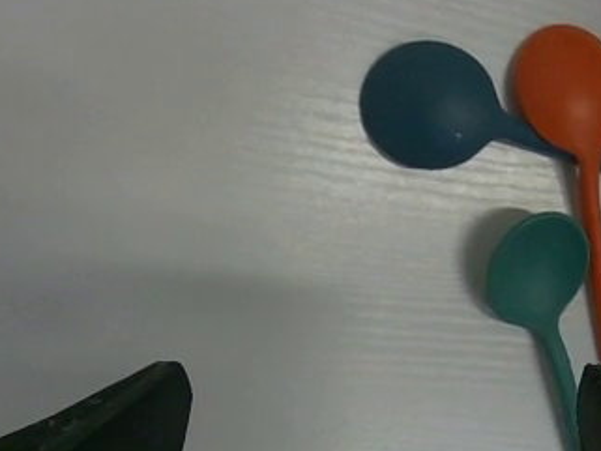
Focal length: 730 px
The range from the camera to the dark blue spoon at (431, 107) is 24.2 centimetres.
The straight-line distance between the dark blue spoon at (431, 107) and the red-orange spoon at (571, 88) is 5.2 centimetres.
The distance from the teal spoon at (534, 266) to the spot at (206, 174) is 11.5 centimetres.
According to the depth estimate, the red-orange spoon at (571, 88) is 24.8 centimetres from the camera.
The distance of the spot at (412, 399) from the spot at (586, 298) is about 7.7 centimetres.
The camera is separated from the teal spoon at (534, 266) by 24.8 centimetres.
